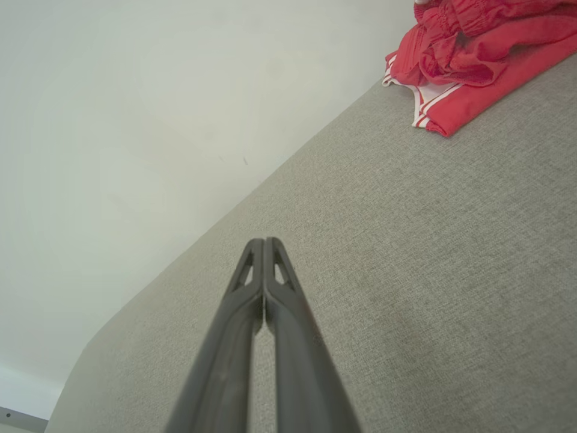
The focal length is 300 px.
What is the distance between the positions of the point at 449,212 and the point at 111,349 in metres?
0.541

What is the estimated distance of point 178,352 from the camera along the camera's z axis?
0.312m

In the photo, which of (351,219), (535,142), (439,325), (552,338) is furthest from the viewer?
(351,219)

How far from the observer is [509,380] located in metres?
0.131

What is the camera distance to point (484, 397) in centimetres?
13.3

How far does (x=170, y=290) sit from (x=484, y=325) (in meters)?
0.421

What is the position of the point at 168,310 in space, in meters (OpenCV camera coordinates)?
(-0.172, 0.134, 0.403)

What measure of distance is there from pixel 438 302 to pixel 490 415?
0.198ft

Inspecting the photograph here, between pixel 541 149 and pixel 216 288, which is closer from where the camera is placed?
pixel 541 149

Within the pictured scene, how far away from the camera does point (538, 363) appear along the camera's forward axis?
0.128 metres

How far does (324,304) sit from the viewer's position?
0.732ft

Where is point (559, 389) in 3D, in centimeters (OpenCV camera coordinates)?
(11.6, 7.3, 11.9)

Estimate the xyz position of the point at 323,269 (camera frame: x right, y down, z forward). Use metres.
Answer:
(0.030, 0.044, 0.248)

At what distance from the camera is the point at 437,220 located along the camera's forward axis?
208mm

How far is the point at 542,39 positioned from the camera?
0.221 metres

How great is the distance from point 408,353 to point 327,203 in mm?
174

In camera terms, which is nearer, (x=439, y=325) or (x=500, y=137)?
(x=439, y=325)

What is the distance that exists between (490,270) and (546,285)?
0.085 feet

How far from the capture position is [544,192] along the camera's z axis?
173 mm

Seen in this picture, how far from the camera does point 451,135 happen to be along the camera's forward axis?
25.3 centimetres

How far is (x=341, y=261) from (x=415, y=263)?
6.1 centimetres

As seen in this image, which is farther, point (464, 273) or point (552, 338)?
point (464, 273)

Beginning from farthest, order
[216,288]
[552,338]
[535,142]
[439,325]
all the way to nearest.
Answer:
[216,288], [535,142], [439,325], [552,338]
